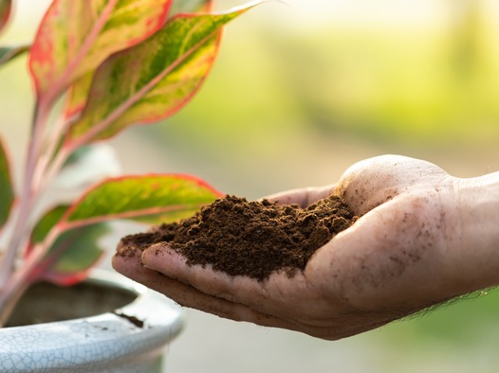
(1) How far is the green leaf near (152, 76) from where the picture was taken?
Solution: Roughly 63.0 centimetres from the viewpoint.
